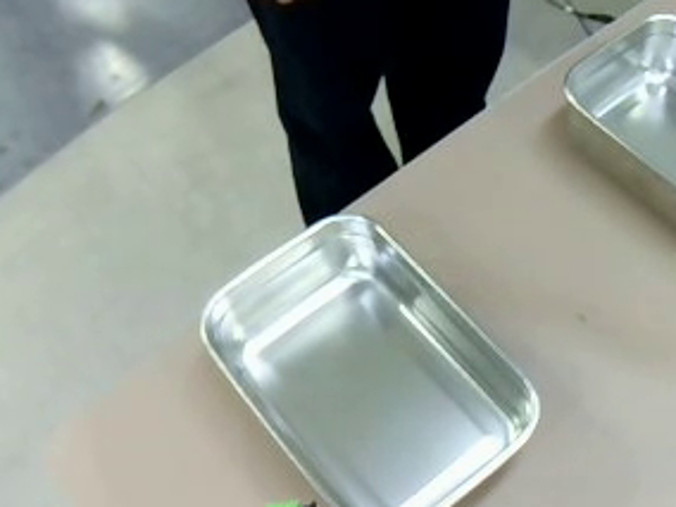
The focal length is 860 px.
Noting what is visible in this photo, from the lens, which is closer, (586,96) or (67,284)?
(586,96)

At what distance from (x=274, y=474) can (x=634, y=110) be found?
37.6 centimetres

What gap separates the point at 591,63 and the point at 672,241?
148mm

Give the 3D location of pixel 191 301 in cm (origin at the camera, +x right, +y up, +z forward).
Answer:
(-28.3, -8.7, 163.4)

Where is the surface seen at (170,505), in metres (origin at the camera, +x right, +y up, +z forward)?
(-0.108, -0.152, 0.512)

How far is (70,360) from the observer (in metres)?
1.600

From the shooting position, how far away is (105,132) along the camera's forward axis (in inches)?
75.16

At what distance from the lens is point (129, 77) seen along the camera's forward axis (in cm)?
193.8

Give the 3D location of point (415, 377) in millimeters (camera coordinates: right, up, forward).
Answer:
(48, -77, 533)

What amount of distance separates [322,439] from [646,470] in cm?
19.8

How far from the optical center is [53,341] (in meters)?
1.629

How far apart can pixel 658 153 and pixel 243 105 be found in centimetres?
140.5

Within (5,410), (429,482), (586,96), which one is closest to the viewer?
(429,482)

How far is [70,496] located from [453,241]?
307 mm

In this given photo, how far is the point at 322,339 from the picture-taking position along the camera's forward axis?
1.828 ft

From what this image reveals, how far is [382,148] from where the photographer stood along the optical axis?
108.5 cm

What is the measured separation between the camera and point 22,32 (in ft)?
6.862

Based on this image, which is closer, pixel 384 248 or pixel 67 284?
pixel 384 248

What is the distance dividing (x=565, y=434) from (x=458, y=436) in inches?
2.59

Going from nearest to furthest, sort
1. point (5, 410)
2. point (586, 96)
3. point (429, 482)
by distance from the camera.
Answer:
point (429, 482) < point (586, 96) < point (5, 410)

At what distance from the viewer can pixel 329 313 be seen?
56.7cm

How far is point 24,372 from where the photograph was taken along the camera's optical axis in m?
1.604

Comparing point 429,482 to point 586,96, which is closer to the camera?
point 429,482
